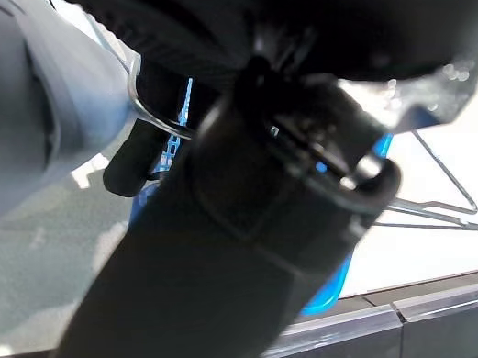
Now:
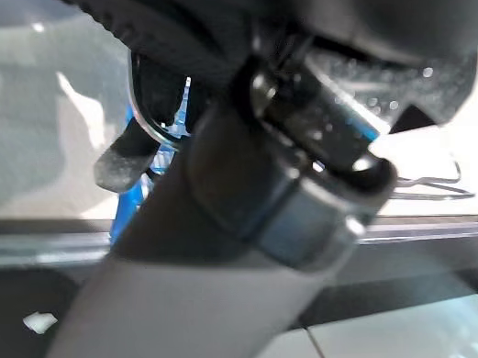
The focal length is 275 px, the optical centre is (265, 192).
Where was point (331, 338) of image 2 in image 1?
out of view
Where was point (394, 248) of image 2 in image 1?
[469, 316]
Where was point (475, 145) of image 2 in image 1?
out of view
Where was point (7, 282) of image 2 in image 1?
out of view
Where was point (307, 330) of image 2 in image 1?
out of view
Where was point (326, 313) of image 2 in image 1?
out of view
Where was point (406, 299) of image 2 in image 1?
out of view
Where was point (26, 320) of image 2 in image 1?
out of view
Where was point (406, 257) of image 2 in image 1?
out of view
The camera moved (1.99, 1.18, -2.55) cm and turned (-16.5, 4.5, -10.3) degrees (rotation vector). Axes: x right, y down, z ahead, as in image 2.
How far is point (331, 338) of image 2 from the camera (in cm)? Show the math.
Match in image 1: out of view, so can't triangulate
Estimated depth ≈ 73.6 cm
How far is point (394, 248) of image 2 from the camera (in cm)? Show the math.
Match in image 1: (469, 316)
Lens distortion: small
Corrected for the turn = (469, 316) rotated by (16.5, -4.5, 10.3) degrees = (406, 253)
Shift in x = 406 - 394 = 12 px
Pixels from centre = 406 - 265 = 141 px
Depth = (focal length × move right - pixels from centre × move ahead) / shift = (275 × 1.99 - 141 × (-2.55)) / 12 = (547.25 - (-359.55)) / 12 = 906.8 / 12 = 75.6 cm
